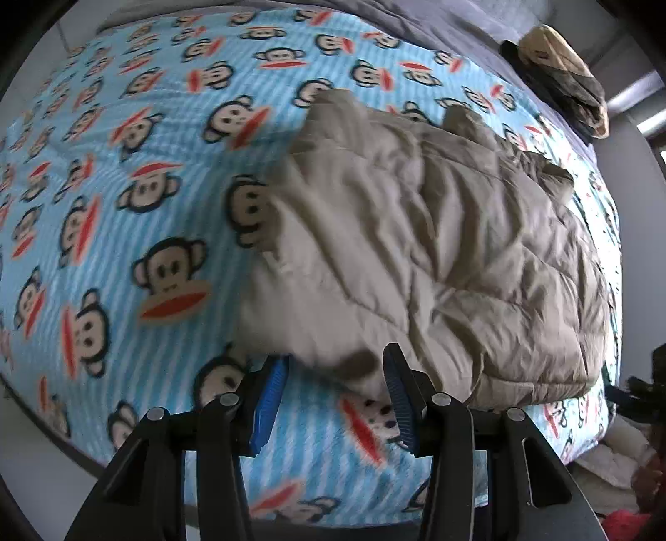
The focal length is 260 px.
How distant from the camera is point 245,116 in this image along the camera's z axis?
239 mm

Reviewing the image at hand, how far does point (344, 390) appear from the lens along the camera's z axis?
0.202 m

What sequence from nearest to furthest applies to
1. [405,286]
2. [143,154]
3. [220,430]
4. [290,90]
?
[220,430]
[405,286]
[143,154]
[290,90]

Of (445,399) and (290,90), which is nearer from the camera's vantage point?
(445,399)

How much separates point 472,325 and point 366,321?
84 millimetres

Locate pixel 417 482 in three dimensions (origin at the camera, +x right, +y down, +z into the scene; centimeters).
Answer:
(7.4, 17.7, 17.1)

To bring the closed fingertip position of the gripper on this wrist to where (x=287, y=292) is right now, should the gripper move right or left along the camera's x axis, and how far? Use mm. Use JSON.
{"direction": "left", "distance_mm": 26}

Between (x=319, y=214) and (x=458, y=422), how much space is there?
13.2 cm

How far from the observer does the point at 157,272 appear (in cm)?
18.9

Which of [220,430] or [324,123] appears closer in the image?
[220,430]

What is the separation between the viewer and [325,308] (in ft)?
0.472

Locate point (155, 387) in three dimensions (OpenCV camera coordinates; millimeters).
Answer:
(-149, 85, 163)

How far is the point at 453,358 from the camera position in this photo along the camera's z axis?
16.3cm

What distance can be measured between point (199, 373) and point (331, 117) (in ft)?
0.762

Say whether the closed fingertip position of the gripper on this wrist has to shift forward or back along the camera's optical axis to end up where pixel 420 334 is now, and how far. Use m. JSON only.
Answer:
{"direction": "forward", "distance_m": 0.031}

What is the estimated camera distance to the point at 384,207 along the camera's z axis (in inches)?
6.62

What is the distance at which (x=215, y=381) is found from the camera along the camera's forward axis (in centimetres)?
18.0

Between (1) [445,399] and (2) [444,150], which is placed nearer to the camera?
(1) [445,399]

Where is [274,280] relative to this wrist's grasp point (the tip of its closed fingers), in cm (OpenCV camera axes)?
(-3.3, -3.7, 0.6)

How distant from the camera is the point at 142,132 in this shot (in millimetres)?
209

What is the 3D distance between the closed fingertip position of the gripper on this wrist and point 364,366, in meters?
0.027

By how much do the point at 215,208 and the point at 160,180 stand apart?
0.257ft

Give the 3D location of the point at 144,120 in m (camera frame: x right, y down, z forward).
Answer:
(-0.244, -0.209, 0.210)

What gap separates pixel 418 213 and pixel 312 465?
0.691 feet

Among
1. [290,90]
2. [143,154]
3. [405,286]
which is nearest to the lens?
[405,286]

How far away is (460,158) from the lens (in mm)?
192

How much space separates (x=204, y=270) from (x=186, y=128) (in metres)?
0.180
